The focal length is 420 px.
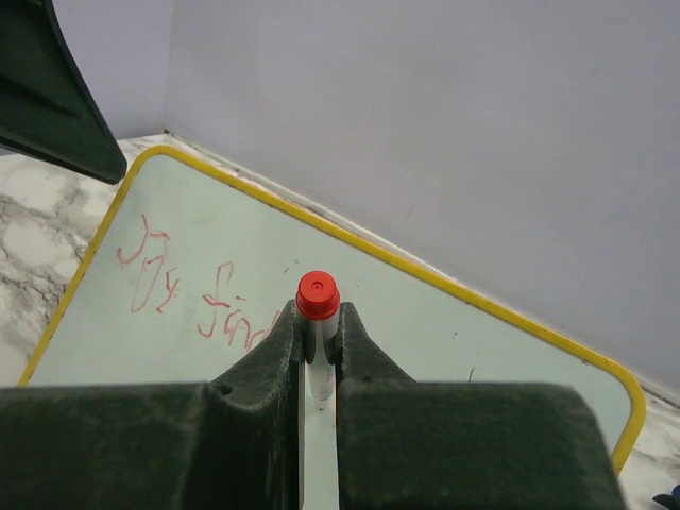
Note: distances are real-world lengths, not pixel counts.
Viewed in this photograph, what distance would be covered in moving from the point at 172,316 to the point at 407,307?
0.13 meters

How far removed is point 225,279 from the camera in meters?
0.23

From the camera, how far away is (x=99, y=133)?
21.9 cm

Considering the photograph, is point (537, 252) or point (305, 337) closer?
point (305, 337)

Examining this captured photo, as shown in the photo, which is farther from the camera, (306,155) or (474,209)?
(306,155)

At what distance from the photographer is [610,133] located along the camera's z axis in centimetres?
50.5

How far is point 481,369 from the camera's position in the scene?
0.19 metres

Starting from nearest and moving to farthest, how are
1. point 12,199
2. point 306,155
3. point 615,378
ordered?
point 615,378, point 12,199, point 306,155

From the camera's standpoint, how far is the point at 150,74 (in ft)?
2.41

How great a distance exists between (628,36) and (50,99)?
56.6cm

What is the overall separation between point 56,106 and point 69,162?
27mm

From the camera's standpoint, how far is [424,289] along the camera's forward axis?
0.672 ft

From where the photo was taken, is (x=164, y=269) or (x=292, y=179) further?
(x=292, y=179)

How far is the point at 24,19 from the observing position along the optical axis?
0.19 meters

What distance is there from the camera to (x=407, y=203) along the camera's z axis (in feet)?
2.13

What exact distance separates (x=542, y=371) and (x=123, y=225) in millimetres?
239

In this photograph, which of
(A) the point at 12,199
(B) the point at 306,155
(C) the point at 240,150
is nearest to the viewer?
(A) the point at 12,199

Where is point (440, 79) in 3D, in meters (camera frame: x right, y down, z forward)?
(0.133, -0.246, 0.569)

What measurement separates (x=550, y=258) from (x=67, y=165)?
1.883 ft

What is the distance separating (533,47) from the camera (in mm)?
510

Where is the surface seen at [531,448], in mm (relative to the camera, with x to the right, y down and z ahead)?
(16, 16, 34)

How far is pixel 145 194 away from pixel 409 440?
0.25 meters

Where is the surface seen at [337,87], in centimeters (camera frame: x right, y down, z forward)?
(-0.9, -26.1, 63.6)
